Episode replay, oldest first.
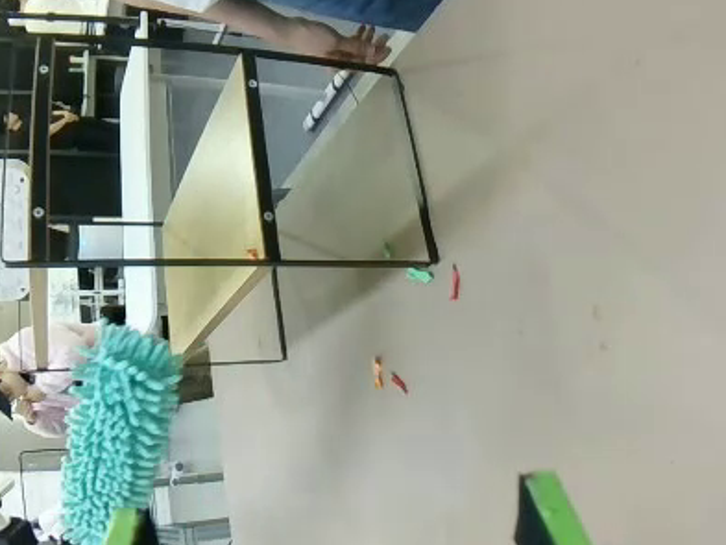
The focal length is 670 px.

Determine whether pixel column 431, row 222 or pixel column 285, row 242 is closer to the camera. Checking pixel column 431, row 222 against pixel column 285, row 242, the one with less depth is pixel column 431, row 222.
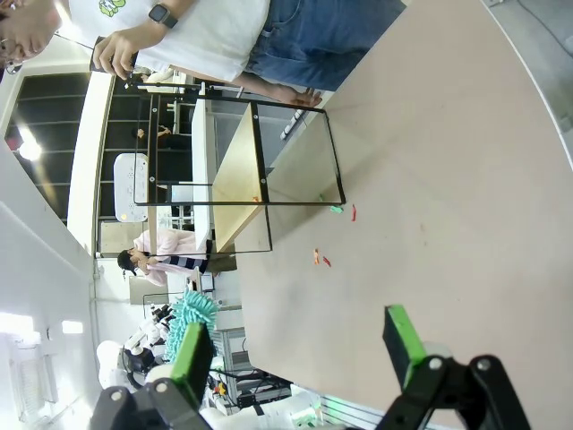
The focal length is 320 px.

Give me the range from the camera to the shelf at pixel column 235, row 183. Seen from the camera, the shelf at pixel column 235, row 183 lies at a depth of 65.4 centimeters.
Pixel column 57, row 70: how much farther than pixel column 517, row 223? The camera's distance to pixel column 57, row 70 is greater than its distance to pixel column 517, row 223 by 474.1 centimeters.
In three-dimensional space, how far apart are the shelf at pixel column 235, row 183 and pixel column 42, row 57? As the crow flies, the shelf at pixel column 235, row 183 to pixel column 42, row 57 is 698.4 centimeters.
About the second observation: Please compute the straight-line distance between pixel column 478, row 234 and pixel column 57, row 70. A straight line from pixel column 478, row 234 to pixel column 57, row 70 would be 762.9 centimeters long.
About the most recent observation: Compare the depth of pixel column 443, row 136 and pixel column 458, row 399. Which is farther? In terms of distance to the camera, between pixel column 443, row 136 and pixel column 458, row 399 the larger belongs to pixel column 443, row 136.
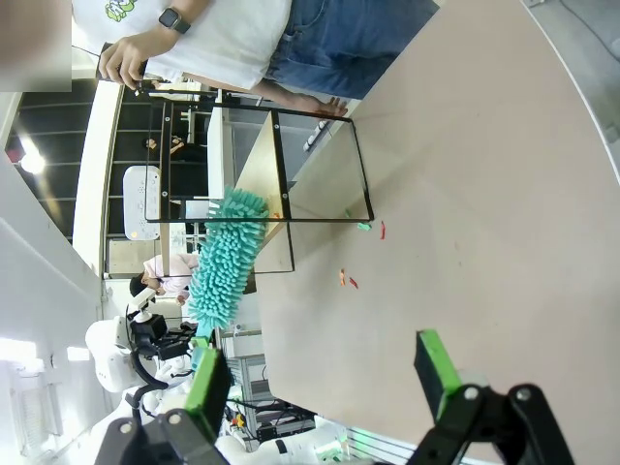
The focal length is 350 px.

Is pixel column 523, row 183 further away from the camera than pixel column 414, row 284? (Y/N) N
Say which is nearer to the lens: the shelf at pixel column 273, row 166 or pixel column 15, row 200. The nearer to the camera, of the shelf at pixel column 273, row 166 and pixel column 15, row 200, is the shelf at pixel column 273, row 166.
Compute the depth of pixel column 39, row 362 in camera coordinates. Seen from the camera, pixel column 39, row 362 lies at a depth of 245.1 centimeters.
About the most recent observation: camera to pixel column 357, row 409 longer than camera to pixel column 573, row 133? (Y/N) Y
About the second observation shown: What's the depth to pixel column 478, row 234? Pixel column 478, row 234 sits 32.4 centimeters from the camera.
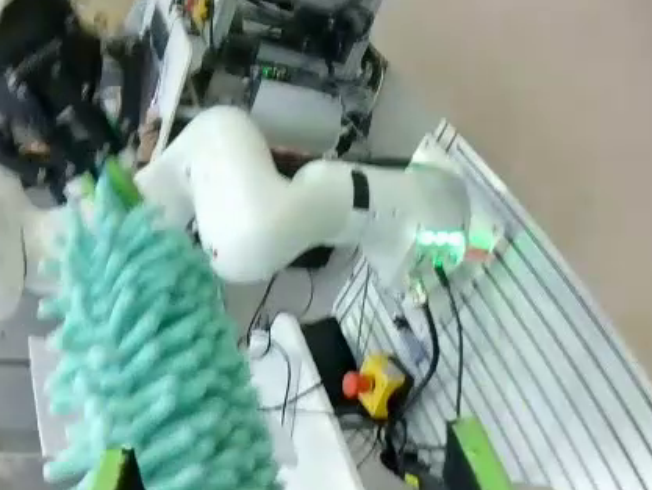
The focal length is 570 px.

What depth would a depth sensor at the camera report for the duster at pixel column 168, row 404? In camera coordinates, the duster at pixel column 168, row 404 has a depth of 18.5 centimeters.
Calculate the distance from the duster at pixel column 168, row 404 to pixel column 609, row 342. The Euclidean distance from the duster at pixel column 168, row 404 to pixel column 609, row 342 measures 56.2 centimeters.
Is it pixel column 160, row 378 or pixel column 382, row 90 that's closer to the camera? Between pixel column 160, row 378 and pixel column 382, row 90, the lens is nearest to pixel column 160, row 378.
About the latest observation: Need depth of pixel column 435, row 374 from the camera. Along the camera's viewing axis, pixel column 435, row 374 is 83.8 centimeters out.
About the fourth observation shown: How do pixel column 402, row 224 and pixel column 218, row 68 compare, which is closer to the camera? From the camera's viewpoint, the closer of pixel column 402, row 224 and pixel column 218, row 68 is pixel column 402, row 224.
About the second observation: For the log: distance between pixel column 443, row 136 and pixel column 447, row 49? Straight-line distance, pixel column 443, row 136 to pixel column 447, row 49: 11.9 centimeters.
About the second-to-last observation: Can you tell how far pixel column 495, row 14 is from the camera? The depth at pixel column 495, row 14 is 31.0 centimeters.
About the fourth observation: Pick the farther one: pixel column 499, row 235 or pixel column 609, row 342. Ranking pixel column 499, row 235 and pixel column 609, row 342 by depth, the farther comes out as pixel column 499, row 235.
